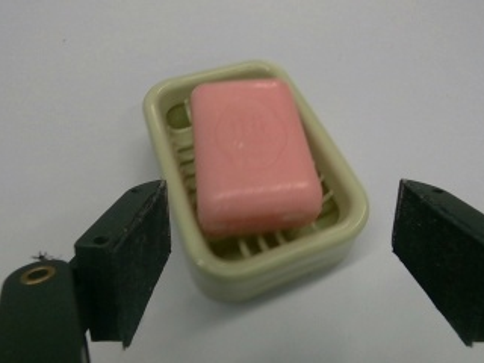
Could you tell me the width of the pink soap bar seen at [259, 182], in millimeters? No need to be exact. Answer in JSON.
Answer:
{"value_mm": 51}
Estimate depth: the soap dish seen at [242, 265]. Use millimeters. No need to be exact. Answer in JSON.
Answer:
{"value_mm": 132}
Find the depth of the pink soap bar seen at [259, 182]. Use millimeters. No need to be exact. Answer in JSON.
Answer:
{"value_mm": 137}
